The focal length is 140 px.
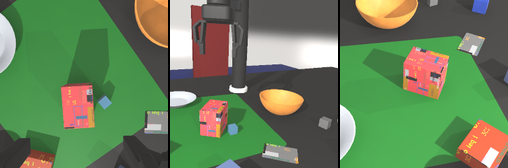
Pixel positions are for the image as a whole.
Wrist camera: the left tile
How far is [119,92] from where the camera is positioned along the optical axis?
0.333 meters

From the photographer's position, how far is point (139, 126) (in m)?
0.338

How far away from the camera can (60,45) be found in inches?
12.93

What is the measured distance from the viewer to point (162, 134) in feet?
1.112

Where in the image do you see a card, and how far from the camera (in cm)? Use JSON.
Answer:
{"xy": [162, 122], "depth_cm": 33.6}

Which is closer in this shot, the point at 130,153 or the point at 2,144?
the point at 130,153

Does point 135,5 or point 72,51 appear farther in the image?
point 72,51

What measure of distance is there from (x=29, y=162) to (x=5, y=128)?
0.097m

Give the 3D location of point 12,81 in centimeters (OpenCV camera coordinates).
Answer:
(-16.6, -0.5, 33.6)

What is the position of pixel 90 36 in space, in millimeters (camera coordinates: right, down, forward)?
(15, -107, 326)

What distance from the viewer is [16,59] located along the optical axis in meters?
0.332

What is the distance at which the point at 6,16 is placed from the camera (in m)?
0.326

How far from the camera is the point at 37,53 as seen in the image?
331mm

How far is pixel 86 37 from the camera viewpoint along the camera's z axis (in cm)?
32.6

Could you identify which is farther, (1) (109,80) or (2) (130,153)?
(1) (109,80)

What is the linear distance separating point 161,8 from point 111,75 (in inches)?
7.17

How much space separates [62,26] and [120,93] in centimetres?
20.2

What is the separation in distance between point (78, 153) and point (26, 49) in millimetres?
273

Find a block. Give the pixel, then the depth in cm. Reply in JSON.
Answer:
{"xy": [104, 102], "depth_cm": 31.4}

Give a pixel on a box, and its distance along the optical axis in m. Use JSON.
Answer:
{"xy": [78, 105], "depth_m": 0.260}
